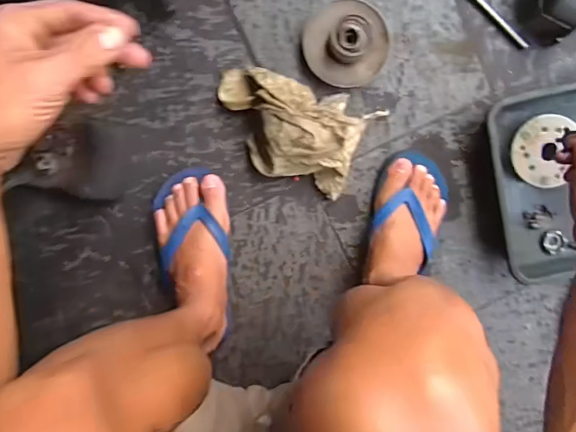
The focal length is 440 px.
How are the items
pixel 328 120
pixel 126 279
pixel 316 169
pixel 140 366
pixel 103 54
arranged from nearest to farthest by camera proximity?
1. pixel 103 54
2. pixel 140 366
3. pixel 328 120
4. pixel 316 169
5. pixel 126 279

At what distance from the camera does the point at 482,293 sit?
67.0 cm

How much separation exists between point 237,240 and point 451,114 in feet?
1.21

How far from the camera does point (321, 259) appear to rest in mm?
679

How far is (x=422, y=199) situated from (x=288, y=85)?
0.806 ft

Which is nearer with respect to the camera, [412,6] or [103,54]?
[103,54]

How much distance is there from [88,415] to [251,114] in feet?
1.39

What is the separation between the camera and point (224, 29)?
1.983 ft

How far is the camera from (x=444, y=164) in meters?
0.63

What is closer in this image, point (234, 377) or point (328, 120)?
point (328, 120)

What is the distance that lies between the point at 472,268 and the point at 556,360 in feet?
0.75

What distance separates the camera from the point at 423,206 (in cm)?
61.7

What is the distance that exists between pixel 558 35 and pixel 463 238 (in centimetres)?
31.8

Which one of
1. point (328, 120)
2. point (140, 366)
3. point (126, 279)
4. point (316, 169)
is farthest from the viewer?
point (126, 279)

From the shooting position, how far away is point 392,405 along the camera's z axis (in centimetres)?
21.2

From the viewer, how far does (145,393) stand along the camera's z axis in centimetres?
32.2

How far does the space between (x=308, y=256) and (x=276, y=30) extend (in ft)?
1.09

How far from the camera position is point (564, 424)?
420 mm

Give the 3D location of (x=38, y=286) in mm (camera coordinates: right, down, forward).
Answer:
(-358, 97, 697)

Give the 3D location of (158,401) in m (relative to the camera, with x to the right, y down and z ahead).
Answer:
(-0.086, 0.124, 0.328)

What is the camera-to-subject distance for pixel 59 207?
67.8cm

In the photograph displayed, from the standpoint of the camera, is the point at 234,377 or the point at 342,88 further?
the point at 234,377

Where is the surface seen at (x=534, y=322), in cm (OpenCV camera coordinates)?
(38.6, 16.4, 67.6)
